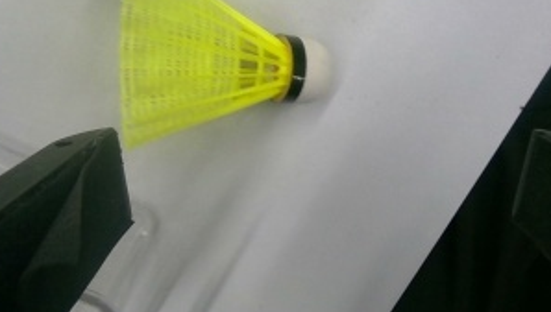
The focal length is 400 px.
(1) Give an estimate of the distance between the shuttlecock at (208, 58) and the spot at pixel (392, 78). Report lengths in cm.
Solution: The distance is about 9.0 cm.
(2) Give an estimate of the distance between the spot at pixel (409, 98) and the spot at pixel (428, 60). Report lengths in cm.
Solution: The distance is about 2.0 cm.
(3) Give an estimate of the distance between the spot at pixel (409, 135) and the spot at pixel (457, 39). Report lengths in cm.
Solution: The distance is about 5.0 cm.
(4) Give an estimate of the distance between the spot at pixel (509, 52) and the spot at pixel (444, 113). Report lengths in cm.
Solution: The distance is about 4.3 cm.
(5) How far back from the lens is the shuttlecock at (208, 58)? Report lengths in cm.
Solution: About 13.6 cm from the camera.
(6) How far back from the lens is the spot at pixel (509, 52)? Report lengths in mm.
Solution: I'd estimate 188 mm.
